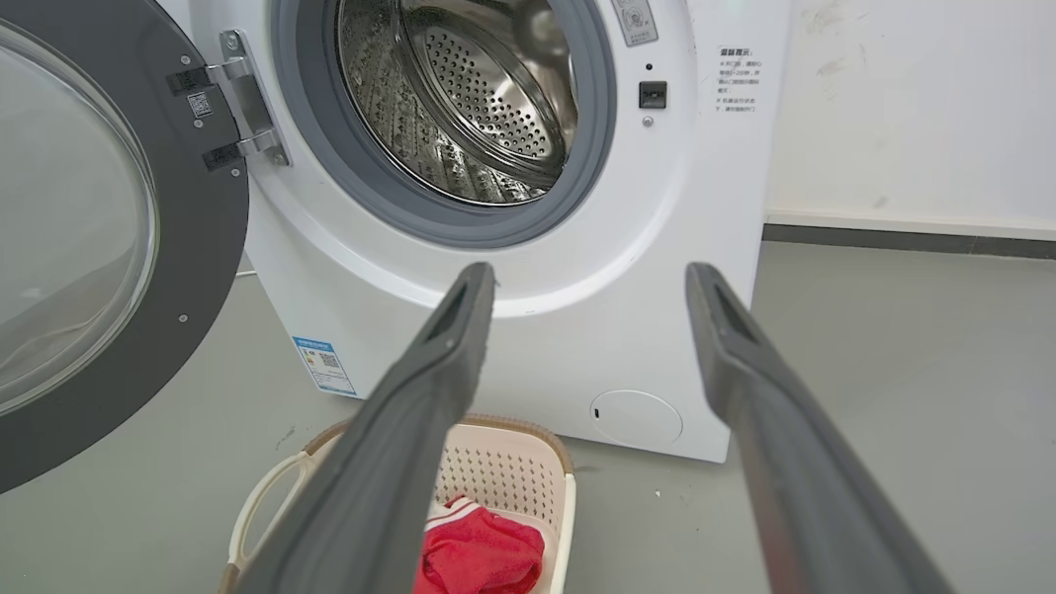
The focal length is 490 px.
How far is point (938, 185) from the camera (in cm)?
92.1
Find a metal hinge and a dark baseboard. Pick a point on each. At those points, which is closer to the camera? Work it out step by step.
Metal hinge: pixel (230, 73), depth: about 47.4 cm
Dark baseboard: pixel (784, 233), depth: about 105.4 cm
Compare the depths: 47.4 < 105.4
Closer to the camera: metal hinge
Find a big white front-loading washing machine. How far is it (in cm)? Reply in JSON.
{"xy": [432, 83], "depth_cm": 84.7}
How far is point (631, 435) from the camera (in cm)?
62.6
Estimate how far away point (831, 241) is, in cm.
103.5
